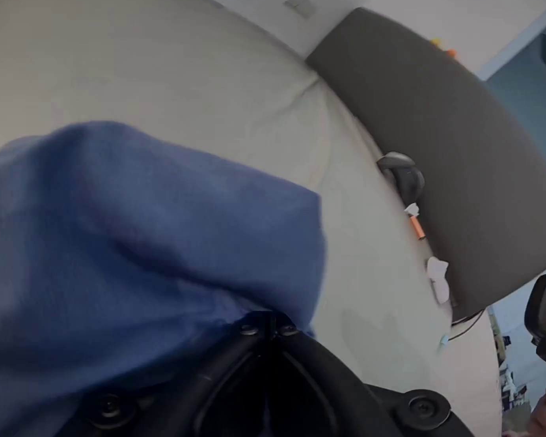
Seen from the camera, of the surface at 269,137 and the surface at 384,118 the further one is the surface at 384,118.
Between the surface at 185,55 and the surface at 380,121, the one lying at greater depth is the surface at 380,121.
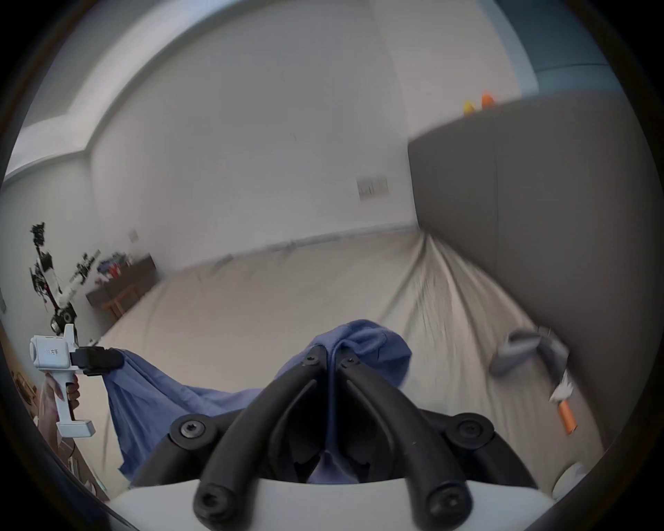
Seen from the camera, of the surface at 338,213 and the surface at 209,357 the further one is the surface at 338,213.
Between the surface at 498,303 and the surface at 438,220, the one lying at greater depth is the surface at 438,220.
